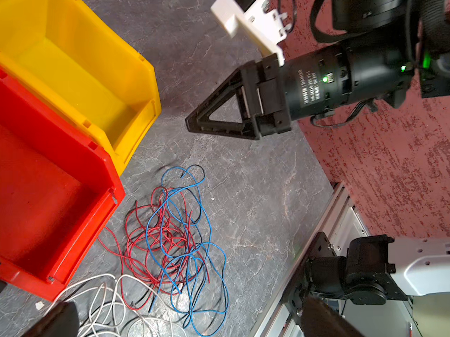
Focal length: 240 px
Operator: Compared with the spot now at the image centre, does the yellow plastic bin @ <34, 27> slip out of the picture earlier or later when the camera turns left?
Options: later | earlier
Robot: later
Operator: Say someone nudges the yellow plastic bin @ <34, 27> straight toward the middle of the picture. Would it slide right or left?
Options: right | left
Robot: right
